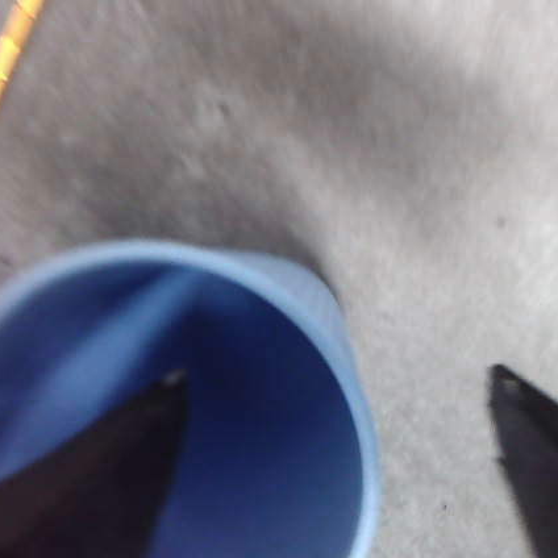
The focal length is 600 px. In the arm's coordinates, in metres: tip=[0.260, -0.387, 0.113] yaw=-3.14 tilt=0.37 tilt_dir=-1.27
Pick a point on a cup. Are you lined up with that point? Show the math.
Cup: at (265, 441)
Where the gripper would land: (371, 324)
Offset right in the image: about -0.028 m
Offset up in the image: about -0.027 m
Image right, in the arm's axes = (cos(yaw), sin(yaw)) = (cos(-3.14), sin(-3.14)) = (-1.000, -0.002)
Image up, in the arm's axes = (-sin(yaw), cos(yaw)) = (0.002, -1.000)
Move = offset right * image right + offset up * image up = -0.028 * (-1.000, -0.002) + (-0.027) * (0.002, -1.000) = (0.028, 0.027) m
New position = tip + move = (0.260, -0.387) + (0.028, 0.027) = (0.288, -0.360) m
Distance to move = sqrt(0.028^2 + 0.027^2) = 0.039 m
Lined up (within 0.02 m)? 0.039 >= 0.02, so no
